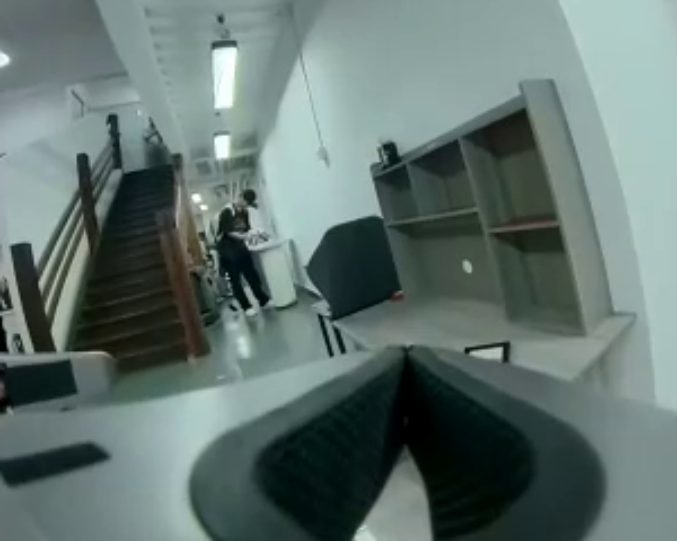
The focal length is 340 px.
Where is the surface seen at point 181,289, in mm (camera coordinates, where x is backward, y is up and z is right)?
(-3027, -201, -1373)

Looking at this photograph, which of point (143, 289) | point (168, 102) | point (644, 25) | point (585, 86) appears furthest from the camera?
point (143, 289)

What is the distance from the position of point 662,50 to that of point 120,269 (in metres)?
4.833

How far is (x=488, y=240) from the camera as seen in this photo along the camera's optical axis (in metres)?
0.882

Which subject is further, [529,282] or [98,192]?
[98,192]

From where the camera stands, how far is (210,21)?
226.4 cm

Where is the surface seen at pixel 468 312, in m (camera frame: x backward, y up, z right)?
(-1.101, -0.152, 0.425)

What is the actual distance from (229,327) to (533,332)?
3641 mm

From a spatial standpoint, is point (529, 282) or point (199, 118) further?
point (199, 118)

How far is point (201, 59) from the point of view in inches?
110.23

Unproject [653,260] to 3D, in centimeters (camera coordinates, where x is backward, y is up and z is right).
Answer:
(-62.1, -1.9, 75.0)

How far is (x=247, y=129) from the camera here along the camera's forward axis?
4.592m

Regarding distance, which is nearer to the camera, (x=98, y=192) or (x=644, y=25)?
(x=644, y=25)

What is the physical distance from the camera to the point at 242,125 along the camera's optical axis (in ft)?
14.586

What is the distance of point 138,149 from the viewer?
4986mm

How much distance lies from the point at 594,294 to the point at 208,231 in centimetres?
458.4

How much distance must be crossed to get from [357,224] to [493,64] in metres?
0.934

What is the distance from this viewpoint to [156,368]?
307.8 cm

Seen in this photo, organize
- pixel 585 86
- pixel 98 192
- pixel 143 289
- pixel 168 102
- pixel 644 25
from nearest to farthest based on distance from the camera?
1. pixel 585 86
2. pixel 644 25
3. pixel 168 102
4. pixel 143 289
5. pixel 98 192

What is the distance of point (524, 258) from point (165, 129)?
418.7 centimetres

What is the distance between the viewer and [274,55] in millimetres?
2913

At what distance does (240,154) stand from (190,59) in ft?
5.908

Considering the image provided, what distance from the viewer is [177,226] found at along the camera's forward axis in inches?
118.12
